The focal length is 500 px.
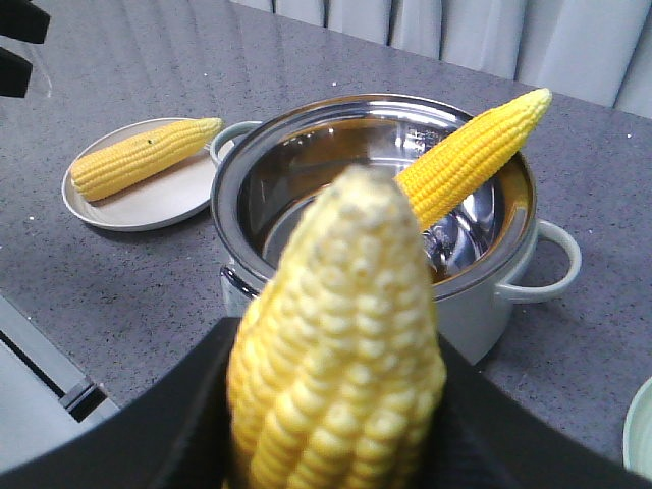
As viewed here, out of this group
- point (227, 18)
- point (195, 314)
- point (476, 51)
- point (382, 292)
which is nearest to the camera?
point (382, 292)

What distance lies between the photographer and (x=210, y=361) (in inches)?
3.66

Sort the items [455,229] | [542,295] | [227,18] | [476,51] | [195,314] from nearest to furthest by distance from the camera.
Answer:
1. [542,295]
2. [455,229]
3. [195,314]
4. [476,51]
5. [227,18]

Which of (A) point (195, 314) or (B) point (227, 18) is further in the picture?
(B) point (227, 18)

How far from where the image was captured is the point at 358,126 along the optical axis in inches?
17.90

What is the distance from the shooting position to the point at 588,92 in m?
0.666

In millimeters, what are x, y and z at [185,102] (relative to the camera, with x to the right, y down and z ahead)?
(-211, -187, 731)

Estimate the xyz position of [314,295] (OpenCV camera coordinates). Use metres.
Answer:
(-0.003, 0.010, 0.077)

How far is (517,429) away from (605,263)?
18.65 inches

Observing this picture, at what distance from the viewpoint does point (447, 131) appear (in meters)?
0.433

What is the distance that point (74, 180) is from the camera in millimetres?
550

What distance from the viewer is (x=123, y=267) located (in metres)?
0.514

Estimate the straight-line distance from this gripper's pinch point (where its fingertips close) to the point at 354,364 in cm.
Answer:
4.4

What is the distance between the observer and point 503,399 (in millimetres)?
84

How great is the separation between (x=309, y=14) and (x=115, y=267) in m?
0.587

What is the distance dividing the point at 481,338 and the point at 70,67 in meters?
0.788

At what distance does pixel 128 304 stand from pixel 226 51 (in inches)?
20.15

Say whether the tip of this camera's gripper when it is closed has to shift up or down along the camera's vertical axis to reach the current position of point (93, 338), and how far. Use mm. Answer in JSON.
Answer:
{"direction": "down", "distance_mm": 67}

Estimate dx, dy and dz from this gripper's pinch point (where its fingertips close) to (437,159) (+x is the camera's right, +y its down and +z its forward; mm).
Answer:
(78, -82, 250)

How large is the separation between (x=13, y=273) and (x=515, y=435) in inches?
22.30

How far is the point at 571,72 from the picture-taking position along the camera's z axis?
2.179ft

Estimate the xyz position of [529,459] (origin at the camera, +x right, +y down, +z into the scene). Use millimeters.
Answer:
(25, 30, 66)

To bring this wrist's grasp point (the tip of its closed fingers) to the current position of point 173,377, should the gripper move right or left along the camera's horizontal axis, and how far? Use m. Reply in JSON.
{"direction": "left", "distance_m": 0.027}

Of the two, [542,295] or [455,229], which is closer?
[542,295]

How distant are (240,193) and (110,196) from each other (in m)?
0.265

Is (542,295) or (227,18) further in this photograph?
(227,18)

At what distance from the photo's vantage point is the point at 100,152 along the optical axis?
0.566 metres
